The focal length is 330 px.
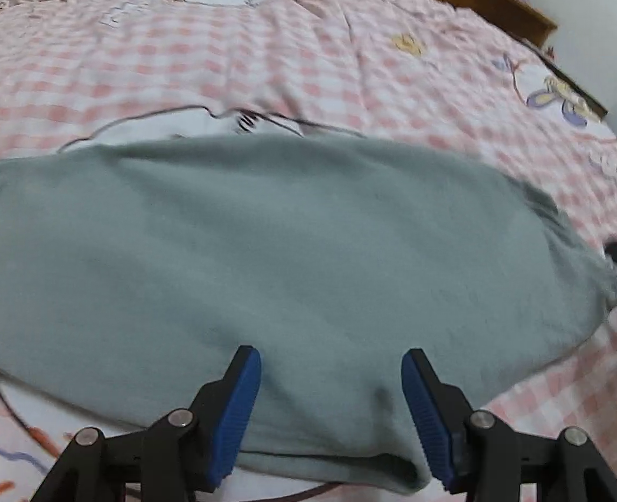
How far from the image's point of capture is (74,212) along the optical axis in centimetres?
16.2

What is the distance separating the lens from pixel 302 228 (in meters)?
0.186

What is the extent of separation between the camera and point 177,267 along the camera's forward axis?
0.509ft

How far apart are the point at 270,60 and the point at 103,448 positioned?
343 millimetres

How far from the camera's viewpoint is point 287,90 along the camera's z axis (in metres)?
0.268

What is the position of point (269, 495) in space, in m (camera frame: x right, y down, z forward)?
(-0.017, 0.098, 0.106)

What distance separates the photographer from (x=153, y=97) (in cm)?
24.9

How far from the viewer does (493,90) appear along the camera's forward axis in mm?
455

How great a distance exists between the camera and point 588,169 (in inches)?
14.36

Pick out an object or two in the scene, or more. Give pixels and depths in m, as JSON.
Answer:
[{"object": "pink checked bedsheet", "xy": [288, 41], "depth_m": 0.327}, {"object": "grey-green pants", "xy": [256, 262], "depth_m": 0.168}]

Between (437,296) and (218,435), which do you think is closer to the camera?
(218,435)

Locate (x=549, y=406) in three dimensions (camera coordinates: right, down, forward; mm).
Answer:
(168, 107, 167)

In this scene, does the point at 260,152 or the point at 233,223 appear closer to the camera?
the point at 233,223

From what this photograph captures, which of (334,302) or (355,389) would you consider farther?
(334,302)

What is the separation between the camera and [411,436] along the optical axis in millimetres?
125

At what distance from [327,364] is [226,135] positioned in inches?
6.11

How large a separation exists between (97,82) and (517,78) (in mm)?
680

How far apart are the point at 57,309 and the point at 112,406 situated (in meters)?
0.058
